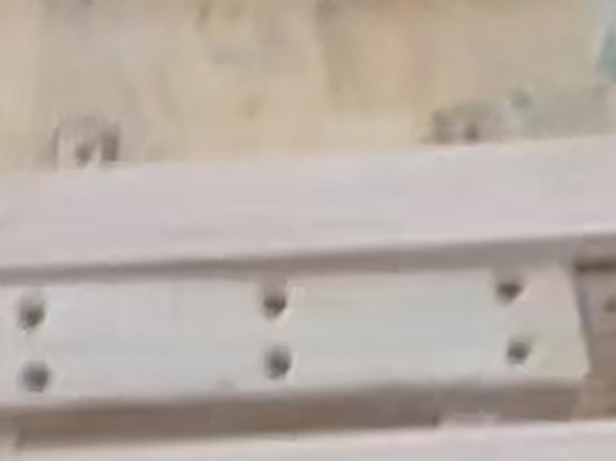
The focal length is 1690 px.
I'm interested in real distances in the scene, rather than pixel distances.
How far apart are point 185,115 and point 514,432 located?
214 mm

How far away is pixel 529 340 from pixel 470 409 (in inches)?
1.52

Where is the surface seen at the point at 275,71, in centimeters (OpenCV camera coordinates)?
(-1.6, -7.7, 80.8)

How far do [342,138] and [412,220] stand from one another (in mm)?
66

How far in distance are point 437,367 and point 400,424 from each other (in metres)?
0.03

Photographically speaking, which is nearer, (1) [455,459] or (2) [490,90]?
(1) [455,459]

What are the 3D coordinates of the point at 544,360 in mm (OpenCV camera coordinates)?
(98, 53, 709)

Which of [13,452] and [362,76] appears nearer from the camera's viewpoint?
[13,452]

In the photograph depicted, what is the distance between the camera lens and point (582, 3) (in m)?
0.84

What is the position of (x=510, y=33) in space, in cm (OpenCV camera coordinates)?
(9.9, -9.7, 83.2)

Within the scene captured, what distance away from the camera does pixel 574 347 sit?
2.341 ft

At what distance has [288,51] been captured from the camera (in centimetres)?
81.5

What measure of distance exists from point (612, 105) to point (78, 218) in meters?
0.26

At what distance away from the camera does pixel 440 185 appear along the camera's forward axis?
0.76 m

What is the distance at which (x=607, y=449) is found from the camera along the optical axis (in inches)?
27.52

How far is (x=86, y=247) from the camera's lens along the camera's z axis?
71.2cm

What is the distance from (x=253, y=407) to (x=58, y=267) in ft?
0.33

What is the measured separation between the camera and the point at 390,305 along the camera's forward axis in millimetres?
716

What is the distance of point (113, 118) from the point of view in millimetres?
781

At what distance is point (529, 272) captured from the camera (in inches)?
28.50
